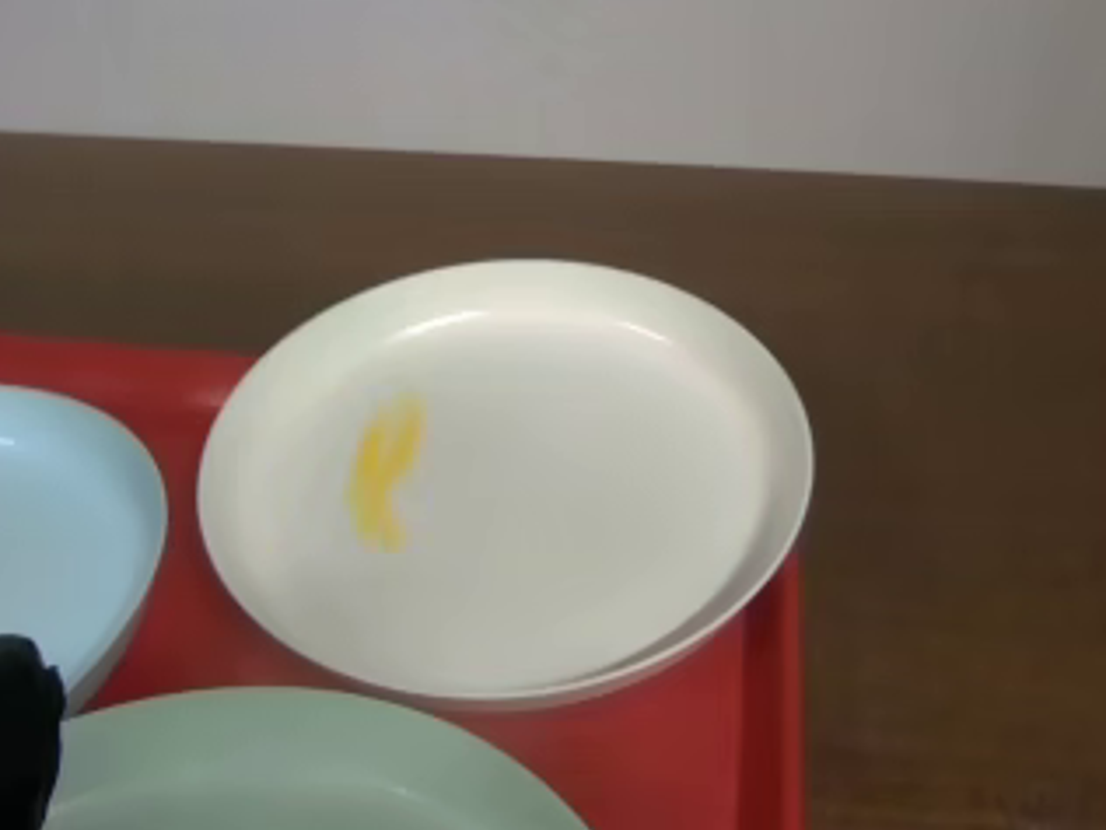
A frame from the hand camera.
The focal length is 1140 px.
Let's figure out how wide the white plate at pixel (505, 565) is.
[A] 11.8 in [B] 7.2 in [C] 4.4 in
B
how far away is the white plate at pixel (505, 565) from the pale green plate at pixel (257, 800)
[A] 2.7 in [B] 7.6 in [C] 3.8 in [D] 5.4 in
C
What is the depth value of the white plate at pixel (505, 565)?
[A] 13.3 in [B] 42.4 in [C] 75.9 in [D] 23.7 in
A
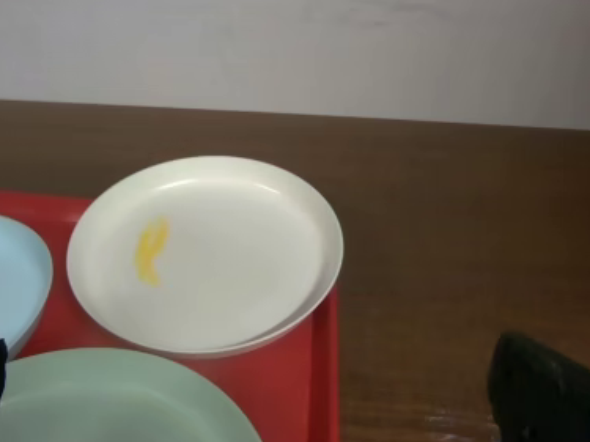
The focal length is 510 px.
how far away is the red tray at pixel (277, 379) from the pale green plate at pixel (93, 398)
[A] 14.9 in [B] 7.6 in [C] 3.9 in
C
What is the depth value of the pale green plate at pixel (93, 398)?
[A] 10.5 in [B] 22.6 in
A
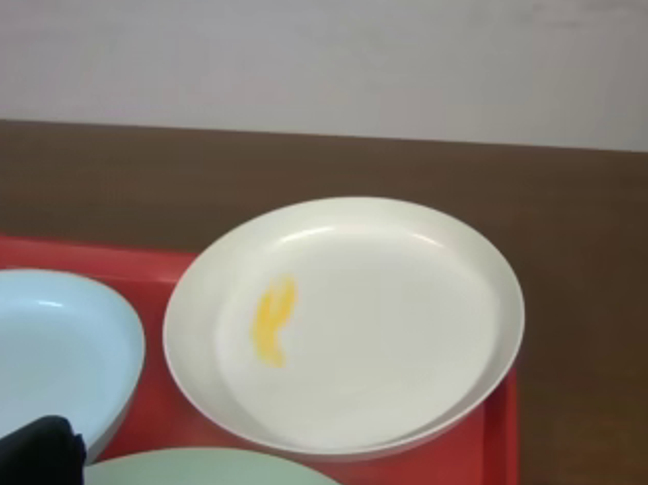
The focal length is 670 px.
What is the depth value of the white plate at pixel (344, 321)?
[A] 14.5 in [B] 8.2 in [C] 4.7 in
A
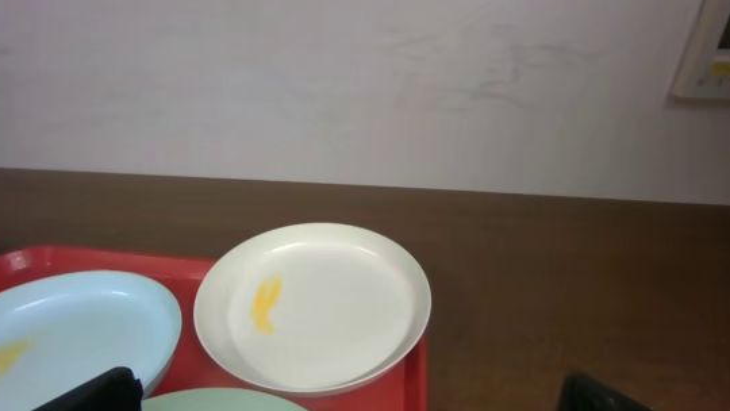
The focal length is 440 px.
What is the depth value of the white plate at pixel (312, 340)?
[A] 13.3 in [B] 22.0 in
A
